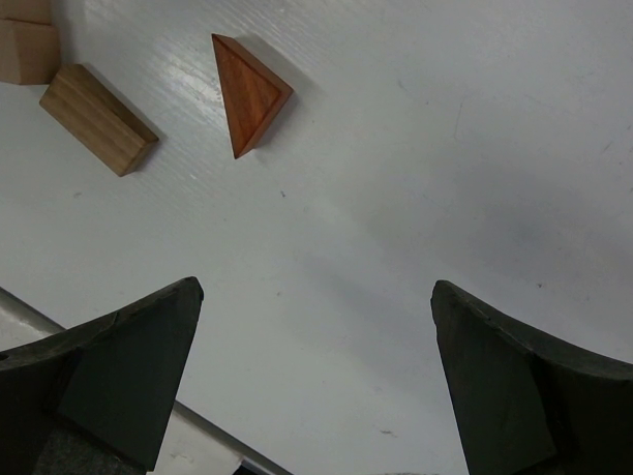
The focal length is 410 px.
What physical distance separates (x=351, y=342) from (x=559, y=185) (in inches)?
6.28

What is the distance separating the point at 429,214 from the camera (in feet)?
0.771

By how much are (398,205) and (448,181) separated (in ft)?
0.101

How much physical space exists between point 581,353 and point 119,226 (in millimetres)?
268

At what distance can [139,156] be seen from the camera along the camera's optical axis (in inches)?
9.45

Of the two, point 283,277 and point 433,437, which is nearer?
point 283,277

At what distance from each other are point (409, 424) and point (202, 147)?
0.241 metres

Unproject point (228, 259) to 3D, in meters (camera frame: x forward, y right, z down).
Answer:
(0.268, -0.058, 0.014)

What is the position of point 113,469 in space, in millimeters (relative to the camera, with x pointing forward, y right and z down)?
(94, -47, 53)

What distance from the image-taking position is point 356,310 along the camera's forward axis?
10.53 inches

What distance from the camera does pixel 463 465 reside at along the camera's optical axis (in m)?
0.303

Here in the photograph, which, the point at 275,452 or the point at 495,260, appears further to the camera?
the point at 275,452

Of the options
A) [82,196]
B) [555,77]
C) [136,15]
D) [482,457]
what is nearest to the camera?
[482,457]

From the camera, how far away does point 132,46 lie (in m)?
0.226

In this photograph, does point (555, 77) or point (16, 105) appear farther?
point (16, 105)

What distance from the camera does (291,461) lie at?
0.331m

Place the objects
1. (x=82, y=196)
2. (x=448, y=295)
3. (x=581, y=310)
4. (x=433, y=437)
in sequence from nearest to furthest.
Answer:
(x=448, y=295) < (x=581, y=310) < (x=82, y=196) < (x=433, y=437)

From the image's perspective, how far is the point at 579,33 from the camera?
7.45 inches

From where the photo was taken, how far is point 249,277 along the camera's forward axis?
27.1 centimetres

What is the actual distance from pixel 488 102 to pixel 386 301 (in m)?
0.131

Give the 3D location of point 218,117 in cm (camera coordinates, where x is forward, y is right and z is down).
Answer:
(23.4, -5.6, -6.9)

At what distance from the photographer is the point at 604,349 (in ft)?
0.815

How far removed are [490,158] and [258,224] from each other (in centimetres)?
14.1
